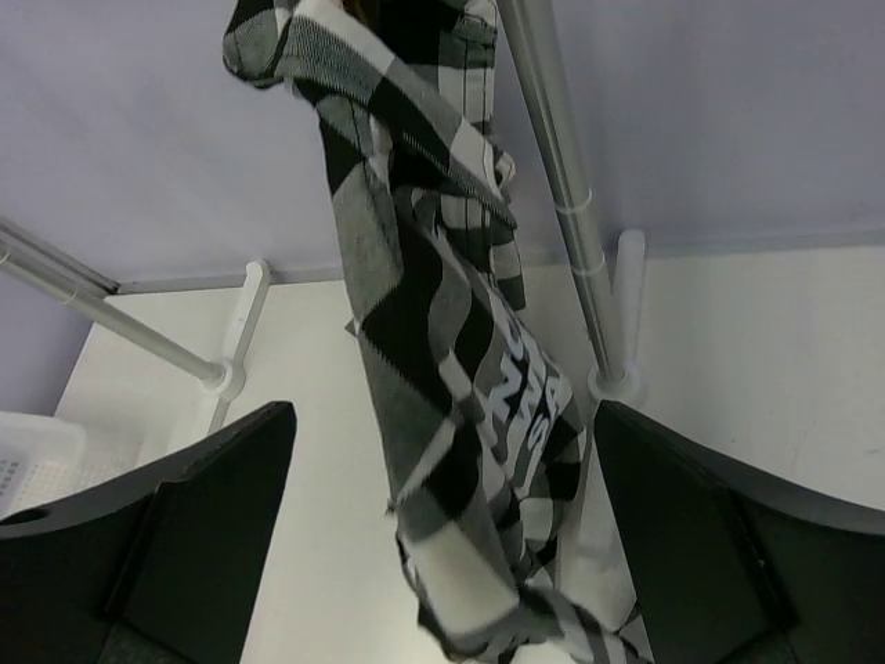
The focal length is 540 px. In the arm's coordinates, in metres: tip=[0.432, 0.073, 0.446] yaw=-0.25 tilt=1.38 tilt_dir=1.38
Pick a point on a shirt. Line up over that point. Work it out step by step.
Shirt: pixel (443, 360)
Going straight down, the gripper lands at: (464, 433)
Offset right in the image ≈ -0.008 m
Offset up in the image ≈ 0.027 m
Image right, in the arm's axes = (cos(yaw), sin(yaw)) = (cos(-0.25), sin(-0.25)) = (0.969, -0.247)
Image up, in the arm's axes = (-sin(yaw), cos(yaw)) = (0.247, 0.969)
Move = offset right * image right + offset up * image up = -0.008 * (0.969, -0.247) + 0.027 * (0.247, 0.969) = (-0.001, 0.028) m
Goal = tip + move = (0.432, 0.073) + (-0.001, 0.028) = (0.431, 0.101) m
Distance to move = sqrt((-0.001)^2 + 0.028^2) = 0.028 m
Lined up before the move (within 0.02 m)? 0.028 >= 0.02, so no
